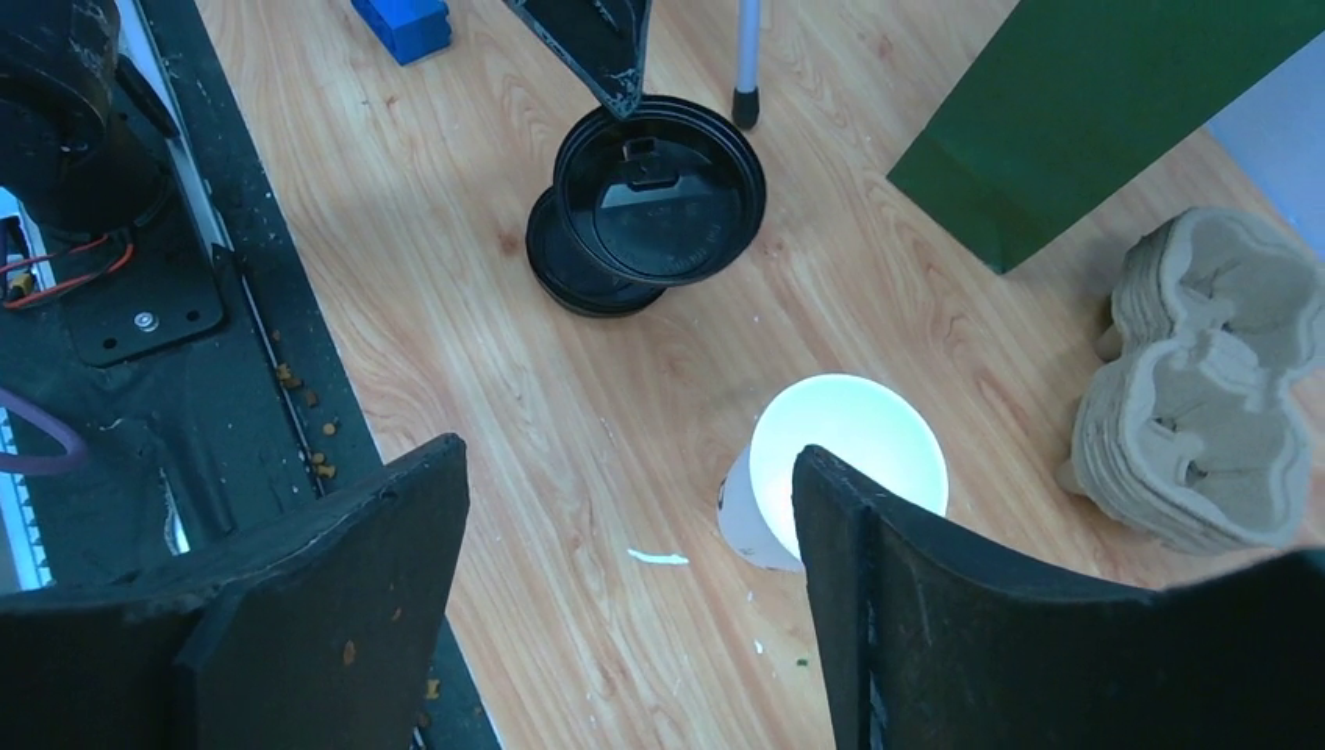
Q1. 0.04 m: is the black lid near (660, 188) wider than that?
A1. Yes.

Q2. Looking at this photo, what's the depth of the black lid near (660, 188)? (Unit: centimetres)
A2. 29.7 cm.

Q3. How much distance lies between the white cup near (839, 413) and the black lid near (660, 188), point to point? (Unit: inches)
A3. 5.0 in.

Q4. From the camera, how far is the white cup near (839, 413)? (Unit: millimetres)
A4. 293 mm.

